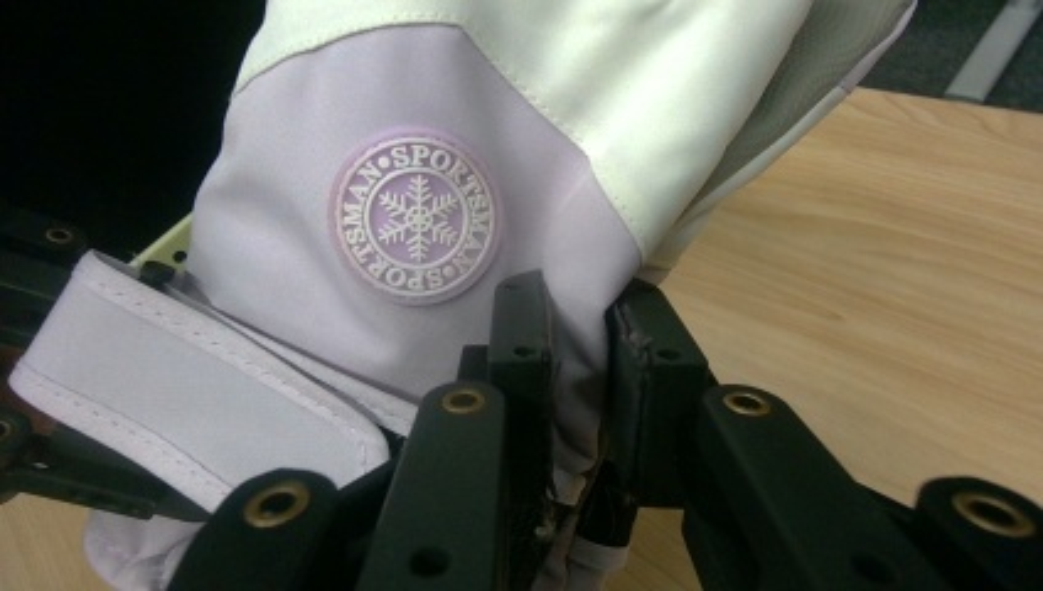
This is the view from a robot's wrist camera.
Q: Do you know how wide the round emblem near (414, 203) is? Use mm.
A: roughly 28 mm
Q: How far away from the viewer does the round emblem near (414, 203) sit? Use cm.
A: roughly 9.3 cm
